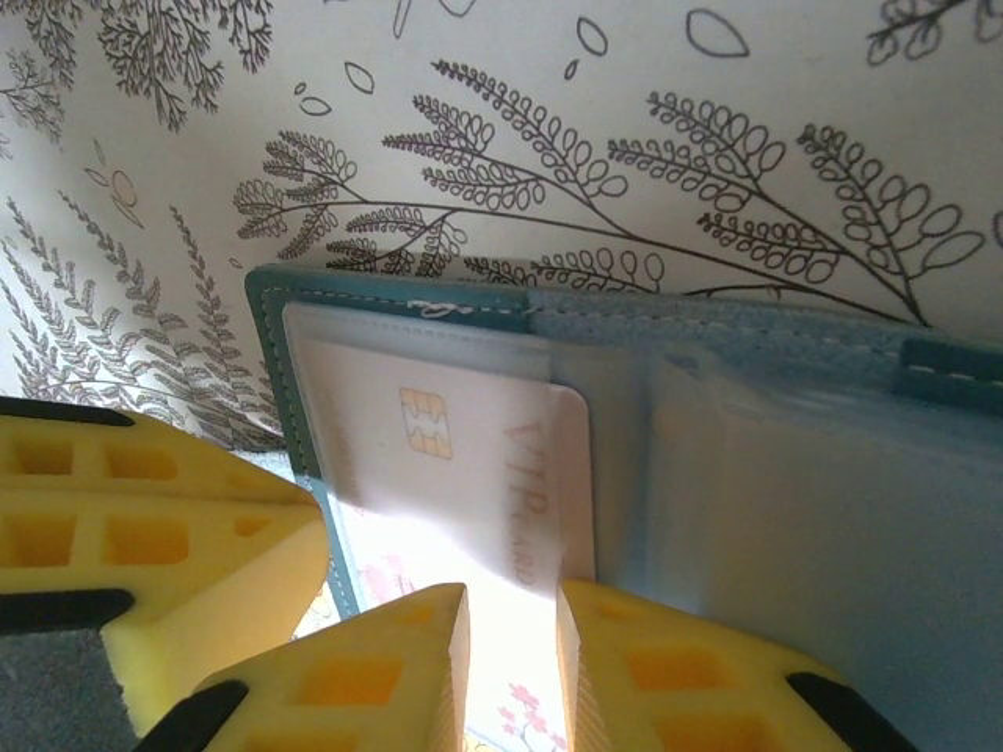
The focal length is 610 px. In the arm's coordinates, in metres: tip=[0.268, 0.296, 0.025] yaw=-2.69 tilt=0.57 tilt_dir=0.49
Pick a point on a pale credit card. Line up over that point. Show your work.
Pale credit card: pixel (458, 469)
Spot straight below the gripper: (532, 585)
Offset right in the image ≈ -0.013 m
Offset up in the image ≈ 0.017 m
Image right, in the arm's axes = (cos(yaw), sin(yaw)) = (cos(-2.69), sin(-2.69)) = (-0.900, -0.436)
Image up, in the arm's axes = (-sin(yaw), cos(yaw)) = (0.436, -0.900)
Move = offset right * image right + offset up * image up = -0.013 * (-0.900, -0.436) + 0.017 * (0.436, -0.900) = (0.019, -0.010) m
Target = tip + move = (0.268, 0.296) + (0.019, -0.010) = (0.287, 0.286) m
Distance to move = sqrt(0.019^2 + (-0.010)^2) = 0.021 m
Lined up before moving (within 0.02 m)? 0.021 >= 0.02, so no
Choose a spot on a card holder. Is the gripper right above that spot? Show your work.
Card holder: pixel (795, 470)
Spot straight below the gripper: (532, 585)
Offset right in the image ≈ 0.033 m
Offset up in the image ≈ 0.034 m
Image right, in the arm's axes = (cos(yaw), sin(yaw)) = (cos(-2.69), sin(-2.69)) = (-0.900, -0.436)
Image up, in the arm's axes = (-sin(yaw), cos(yaw)) = (0.436, -0.900)
Move = offset right * image right + offset up * image up = 0.033 * (-0.900, -0.436) + 0.034 * (0.436, -0.900) = (-0.015, -0.045) m
Target = tip + move = (0.268, 0.296) + (-0.015, -0.045) = (0.253, 0.251) m
Distance to move = sqrt((-0.015)^2 + (-0.045)^2) = 0.047 m
Lined up (within 0.02 m)? 0.047 >= 0.02, so no
